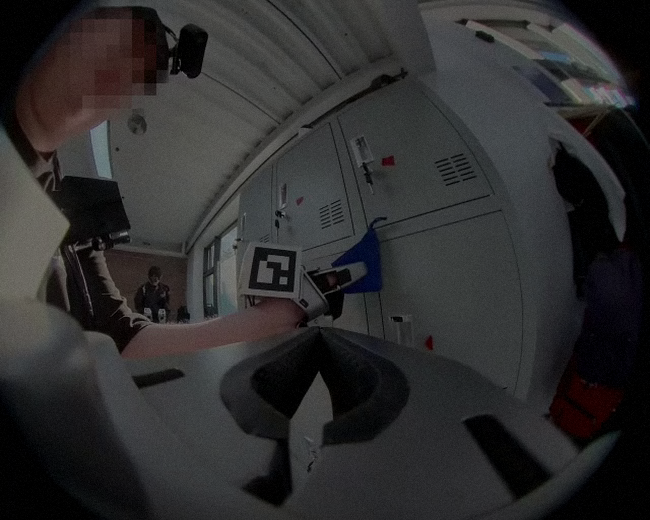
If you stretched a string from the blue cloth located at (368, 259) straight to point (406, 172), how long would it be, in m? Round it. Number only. 0.21
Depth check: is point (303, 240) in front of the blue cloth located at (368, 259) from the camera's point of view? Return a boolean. False
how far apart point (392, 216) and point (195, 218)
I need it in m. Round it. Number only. 3.49
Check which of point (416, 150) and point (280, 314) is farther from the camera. point (416, 150)
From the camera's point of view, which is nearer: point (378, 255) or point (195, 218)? point (378, 255)
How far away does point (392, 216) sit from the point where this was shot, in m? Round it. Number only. 0.29
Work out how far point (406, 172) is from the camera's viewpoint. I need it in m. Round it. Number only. 0.28
